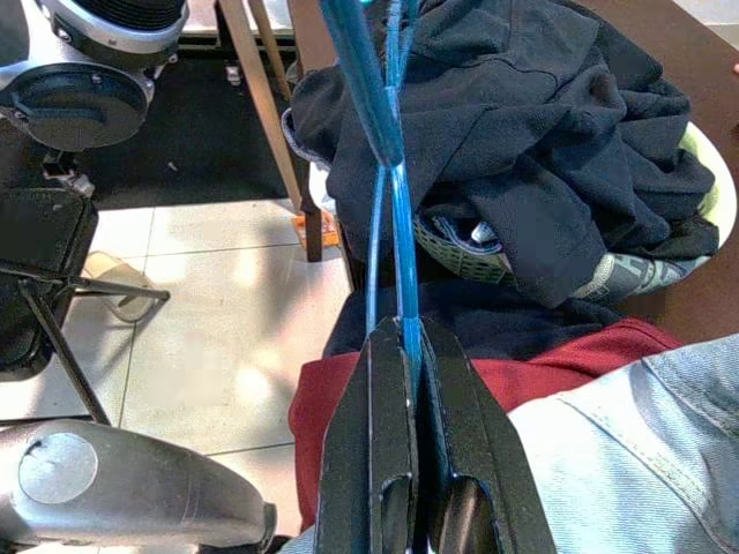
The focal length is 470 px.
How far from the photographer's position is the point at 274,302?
1.126 m

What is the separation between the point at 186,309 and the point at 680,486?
1.061 meters

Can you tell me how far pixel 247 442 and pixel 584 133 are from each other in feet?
2.974

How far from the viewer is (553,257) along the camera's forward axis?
0.869ft

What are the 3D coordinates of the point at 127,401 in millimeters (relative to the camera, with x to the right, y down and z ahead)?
(-509, 278, 975)

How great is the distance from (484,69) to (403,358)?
0.865 feet

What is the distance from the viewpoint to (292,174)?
113.7 centimetres

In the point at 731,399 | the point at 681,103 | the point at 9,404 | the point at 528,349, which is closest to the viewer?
the point at 731,399

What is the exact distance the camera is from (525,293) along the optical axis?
272mm

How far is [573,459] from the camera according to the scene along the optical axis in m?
0.200

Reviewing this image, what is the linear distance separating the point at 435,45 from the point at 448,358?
271 mm

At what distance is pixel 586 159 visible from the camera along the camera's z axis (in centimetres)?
29.4

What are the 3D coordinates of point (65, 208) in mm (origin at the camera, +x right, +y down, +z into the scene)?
(-516, -103, 786)

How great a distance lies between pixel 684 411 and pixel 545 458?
0.066 m

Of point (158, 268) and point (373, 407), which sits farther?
point (158, 268)

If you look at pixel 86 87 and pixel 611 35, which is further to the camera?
pixel 611 35

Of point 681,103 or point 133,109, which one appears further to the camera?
point 681,103

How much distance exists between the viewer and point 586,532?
185mm

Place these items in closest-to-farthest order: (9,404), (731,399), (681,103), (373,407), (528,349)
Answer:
(373,407)
(731,399)
(528,349)
(681,103)
(9,404)

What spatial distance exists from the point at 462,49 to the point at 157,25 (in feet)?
0.609

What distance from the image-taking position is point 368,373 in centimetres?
8.1

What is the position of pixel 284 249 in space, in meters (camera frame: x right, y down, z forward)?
(-0.218, -0.050, 1.201)

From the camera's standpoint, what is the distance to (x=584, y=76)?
32.4 centimetres
